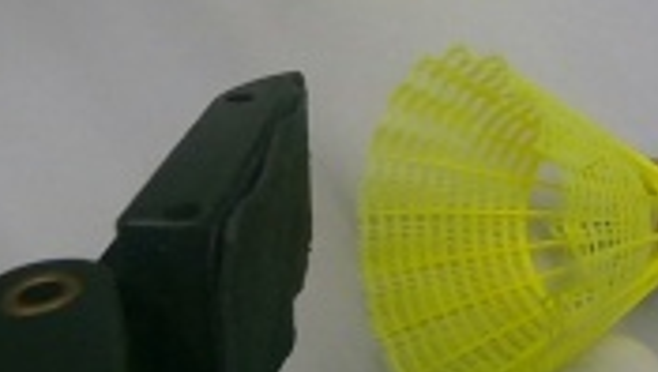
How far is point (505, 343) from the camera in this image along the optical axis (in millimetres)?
155

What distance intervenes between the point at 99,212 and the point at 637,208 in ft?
0.344

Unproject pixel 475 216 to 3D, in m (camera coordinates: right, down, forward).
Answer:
(0.030, 0.006, 0.165)

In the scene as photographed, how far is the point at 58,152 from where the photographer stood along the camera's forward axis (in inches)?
6.89

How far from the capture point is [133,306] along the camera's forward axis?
7.4 cm

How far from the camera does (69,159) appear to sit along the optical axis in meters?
0.175

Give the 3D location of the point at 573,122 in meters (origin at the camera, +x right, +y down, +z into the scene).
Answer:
(0.049, -0.013, 0.160)

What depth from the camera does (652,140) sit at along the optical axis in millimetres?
196

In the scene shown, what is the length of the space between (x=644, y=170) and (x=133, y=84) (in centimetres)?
10.9

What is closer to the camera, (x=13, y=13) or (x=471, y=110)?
(x=471, y=110)

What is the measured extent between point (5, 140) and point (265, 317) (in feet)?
0.362

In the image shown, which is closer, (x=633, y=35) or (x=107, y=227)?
(x=107, y=227)

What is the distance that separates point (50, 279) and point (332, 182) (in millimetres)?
111

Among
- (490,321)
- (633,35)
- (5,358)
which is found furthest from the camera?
(633,35)

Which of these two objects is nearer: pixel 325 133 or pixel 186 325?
pixel 186 325

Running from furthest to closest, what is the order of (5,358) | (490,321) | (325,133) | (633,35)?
(633,35)
(325,133)
(490,321)
(5,358)

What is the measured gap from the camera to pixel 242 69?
18.9 centimetres

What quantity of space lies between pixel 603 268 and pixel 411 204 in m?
0.040

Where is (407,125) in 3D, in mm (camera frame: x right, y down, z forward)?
(17, -12, 168)

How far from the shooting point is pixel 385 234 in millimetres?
170

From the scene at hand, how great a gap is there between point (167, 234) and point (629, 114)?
0.156 metres

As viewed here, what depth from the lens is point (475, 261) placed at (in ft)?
0.537

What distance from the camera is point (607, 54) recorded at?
0.673ft
